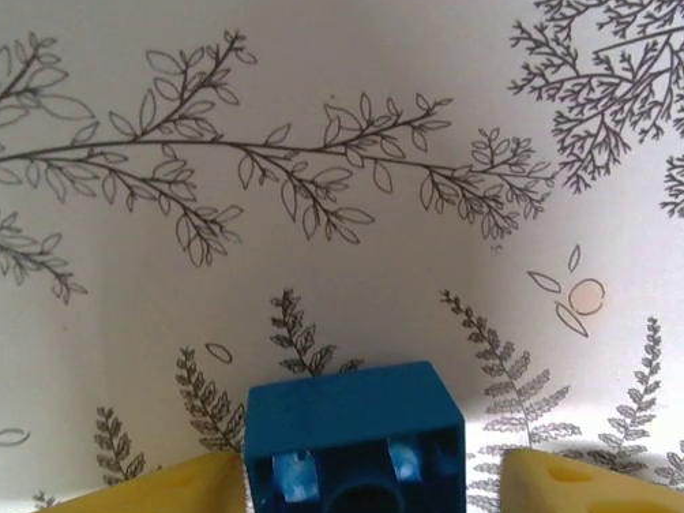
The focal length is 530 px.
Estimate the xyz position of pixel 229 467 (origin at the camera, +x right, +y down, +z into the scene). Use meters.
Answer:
(-0.018, 0.034, 0.084)

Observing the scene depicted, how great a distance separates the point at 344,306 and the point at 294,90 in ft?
0.12

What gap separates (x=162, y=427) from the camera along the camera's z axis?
94 millimetres

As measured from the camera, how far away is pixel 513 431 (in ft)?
0.34

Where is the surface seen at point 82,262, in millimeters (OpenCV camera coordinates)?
(-41, 1, 85)

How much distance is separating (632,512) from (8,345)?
9.7cm

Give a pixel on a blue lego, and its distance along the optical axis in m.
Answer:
(348, 422), 0.079 m

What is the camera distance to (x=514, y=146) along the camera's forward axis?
8.8cm

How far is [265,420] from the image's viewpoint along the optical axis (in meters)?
0.08

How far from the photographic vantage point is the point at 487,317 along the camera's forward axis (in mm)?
96

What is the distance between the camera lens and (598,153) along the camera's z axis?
90 millimetres

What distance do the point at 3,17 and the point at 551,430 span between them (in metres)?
0.12

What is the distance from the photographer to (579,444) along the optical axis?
107 millimetres

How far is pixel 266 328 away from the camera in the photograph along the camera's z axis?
92 mm

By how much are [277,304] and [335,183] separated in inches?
0.90
